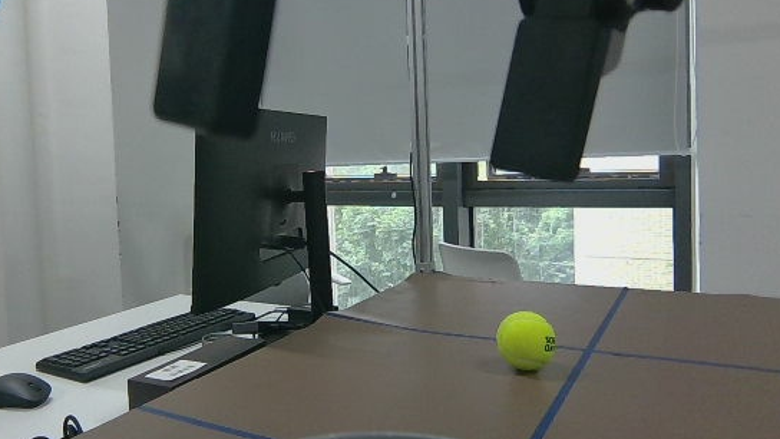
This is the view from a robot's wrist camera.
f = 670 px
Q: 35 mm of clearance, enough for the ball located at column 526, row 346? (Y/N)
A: N
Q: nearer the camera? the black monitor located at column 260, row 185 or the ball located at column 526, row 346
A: the ball
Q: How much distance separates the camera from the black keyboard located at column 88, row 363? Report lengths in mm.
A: approximately 1149 mm
